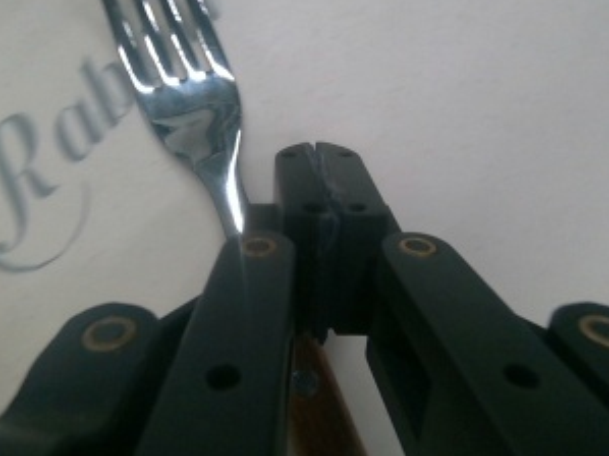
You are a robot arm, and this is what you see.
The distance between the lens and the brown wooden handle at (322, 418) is 0.09m.
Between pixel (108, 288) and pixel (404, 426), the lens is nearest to pixel (404, 426).
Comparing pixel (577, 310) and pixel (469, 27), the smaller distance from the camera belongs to pixel (577, 310).
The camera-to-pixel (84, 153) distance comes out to 0.10m.
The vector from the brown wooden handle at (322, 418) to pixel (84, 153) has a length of 0.08m.
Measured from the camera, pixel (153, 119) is 0.11m away.
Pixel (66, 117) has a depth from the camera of 0.10m.
